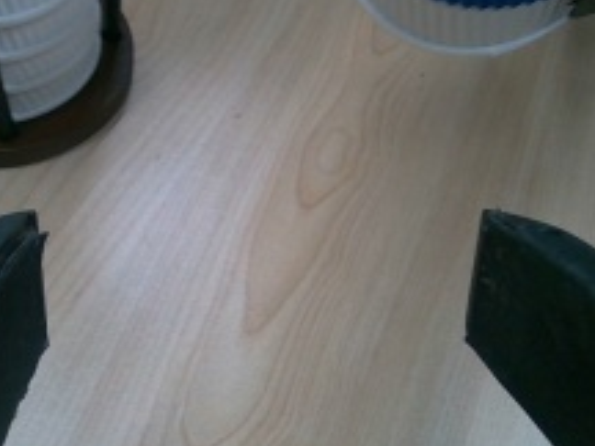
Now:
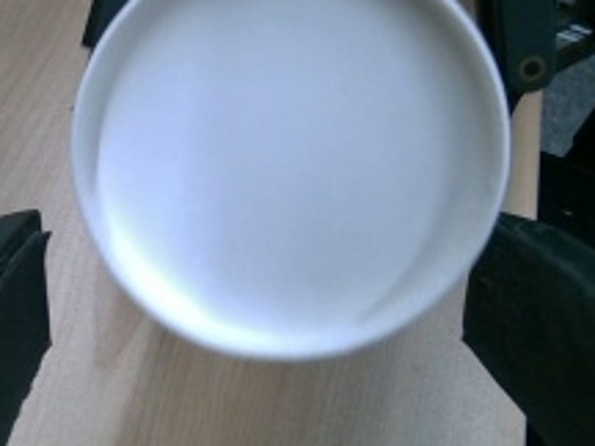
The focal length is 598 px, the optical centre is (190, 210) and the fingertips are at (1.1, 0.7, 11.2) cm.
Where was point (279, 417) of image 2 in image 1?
[401, 405]
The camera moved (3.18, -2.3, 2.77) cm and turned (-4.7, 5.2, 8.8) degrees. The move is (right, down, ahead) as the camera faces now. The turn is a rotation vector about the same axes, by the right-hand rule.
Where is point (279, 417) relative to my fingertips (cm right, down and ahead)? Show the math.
In image 1: (401, 405)
Lens distortion: small
Without the rotation = (401, 405) rotated by (4.7, -5.2, -8.8) degrees = (360, 319)
Shift in y = 319 - 417 = -98 px
Pixels from centre = 319 - 210 = 109 px
Depth = (focal length * move down - pixels from centre * move ahead) / shift = (598 * (-2.3) - 109 * 2.77) / (-98) = (-1375.4 - 301.93) / (-98) = -1677.33 / (-98) = 17.1 cm
Right of the camera = (x - centre x) * depth / focal length = (279 - 190) * 17.1 / 598 = 2.5 cm
Down from the camera = (y - centre y) * depth / focal length = (417 - 210) * 17.1 / 598 = 5.9 cm
Offset = (right, down, depth) - fingertips = (2.5, 5.9, 17.1) - (1.1, 0.7, 11.2) = (1.4, 5.2, 5.9) cm
Between the fingers? no
